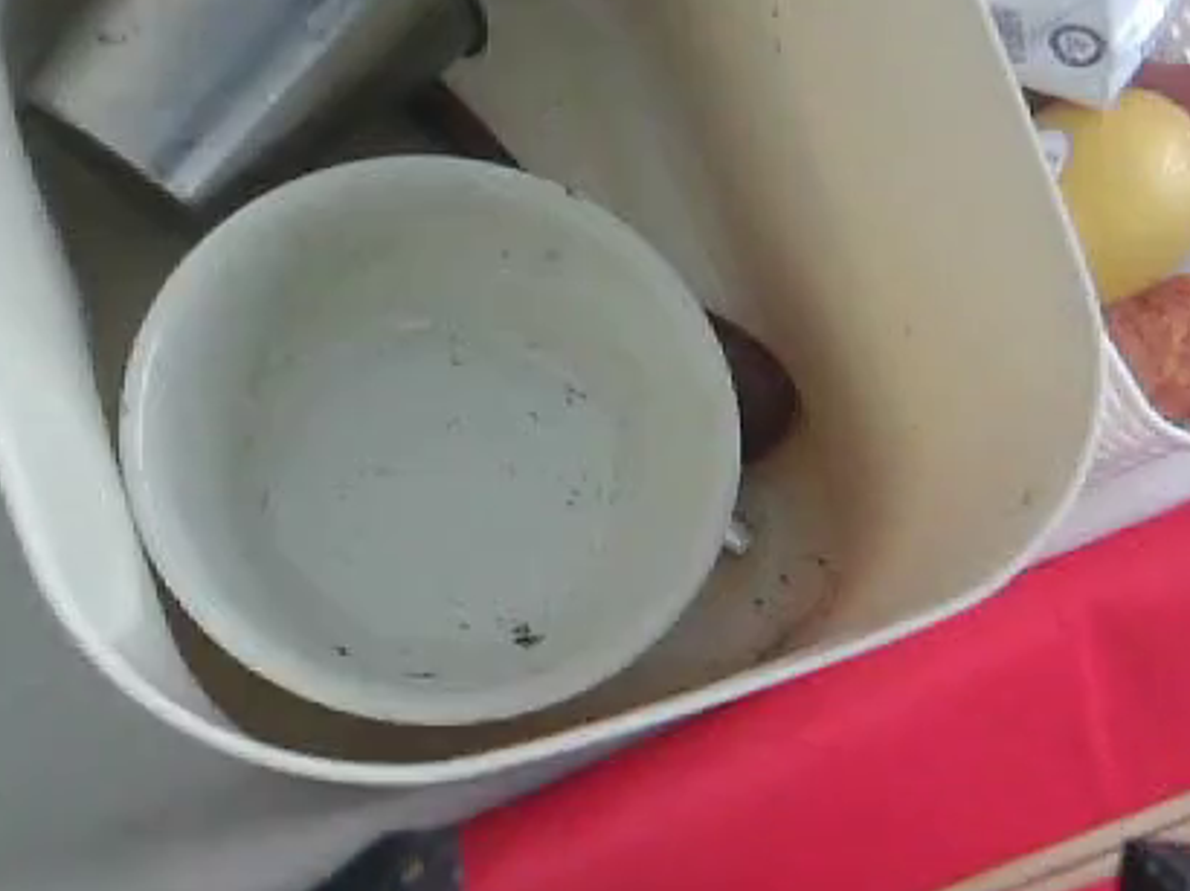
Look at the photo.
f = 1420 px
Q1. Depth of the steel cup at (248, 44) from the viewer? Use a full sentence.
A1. The range from the camera to the steel cup at (248, 44) is 30.9 cm.

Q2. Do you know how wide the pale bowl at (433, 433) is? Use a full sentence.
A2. The real width of the pale bowl at (433, 433) is roughly 13.3 cm.

